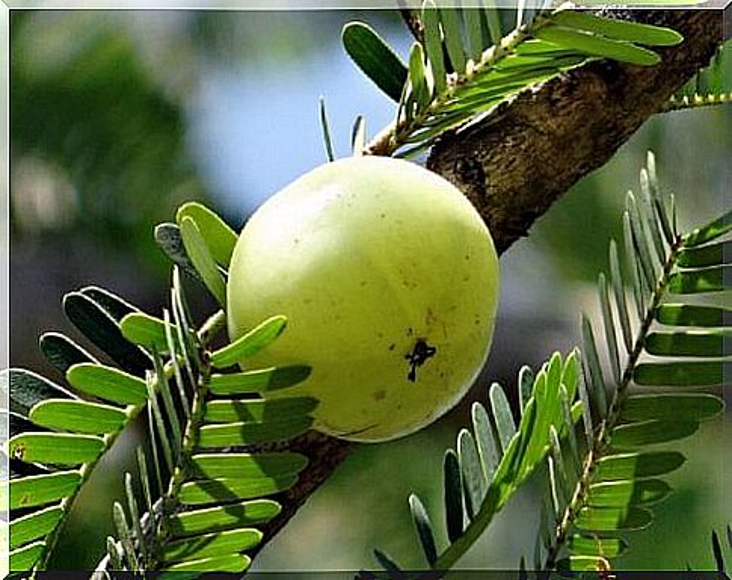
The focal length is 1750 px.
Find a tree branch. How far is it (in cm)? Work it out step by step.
Position in the image: (539, 160)
Edges: (267, 536), (675, 11)
Size in pixels = √((675 − 267)² + (536 − 11)²) = 665 px
Physical size ≈ 8.3 cm
Depth = focal length × physical size / size in pixels = 1750 × 8.3 / 665 = 21.8 cm
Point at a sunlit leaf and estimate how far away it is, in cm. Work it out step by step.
Position in the image: (79, 417)
Edges: (30, 413), (126, 420)
Size in pixels = √((126 − 30)² + (420 − 413)²) = 96 px
Physical size ≈ 1.0 cm
Depth = focal length × physical size / size in pixels = 1750 × 1.0 / 96 = 18.2 cm
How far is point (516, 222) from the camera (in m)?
0.221
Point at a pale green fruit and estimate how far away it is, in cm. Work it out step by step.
Position in the image: (370, 293)
Edges: (313, 172), (430, 420)
Size in pixels = √((430 − 313)² + (420 − 172)²) = 274 px
Physical size ≈ 2.8 cm
Depth = focal length × physical size / size in pixels = 1750 × 2.8 / 274 = 17.9 cm
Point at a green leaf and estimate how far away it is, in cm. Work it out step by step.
Position in the image: (618, 29)
Edges: (551, 15), (682, 40)
Size in pixels = √((682 − 551)² + (40 − 15)²) = 133 px
Physical size ≈ 1.5 cm
Depth = focal length × physical size / size in pixels = 1750 × 1.5 / 133 = 19.7 cm
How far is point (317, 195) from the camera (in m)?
0.183
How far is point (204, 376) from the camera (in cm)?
18.0
